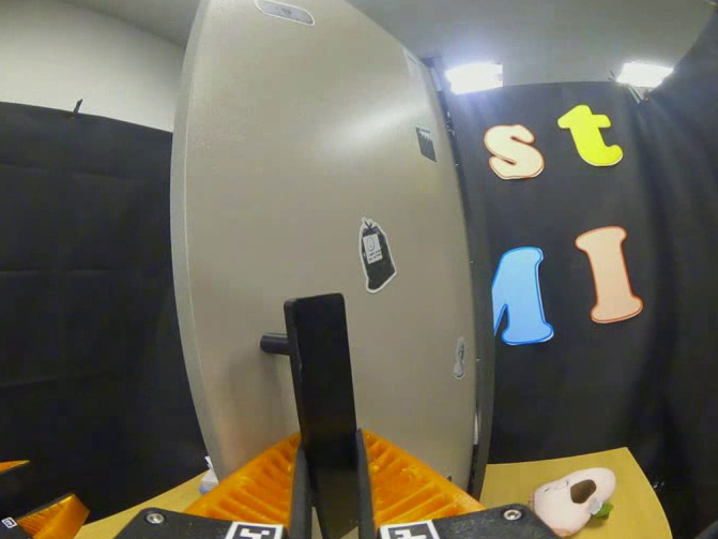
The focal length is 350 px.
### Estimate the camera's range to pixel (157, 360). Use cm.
83.5 centimeters

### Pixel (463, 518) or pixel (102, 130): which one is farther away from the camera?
pixel (102, 130)

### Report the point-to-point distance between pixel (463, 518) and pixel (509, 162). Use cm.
102.3 centimeters

